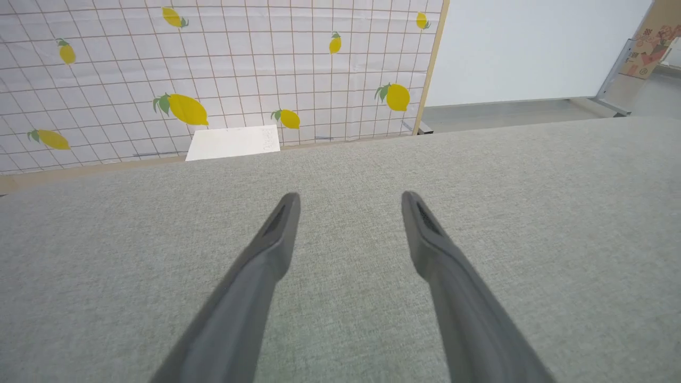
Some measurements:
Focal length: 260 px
Operator: Assess if point (71, 318) is at a larger distance from the camera than point (617, 48).
Robot: nope
Operator: Assess if point (365, 158) is at a larger distance from the camera than point (165, 63).
Robot: nope
Operator: Assess if point (389, 274) is at a larger distance from the camera than point (239, 72).
Robot: nope
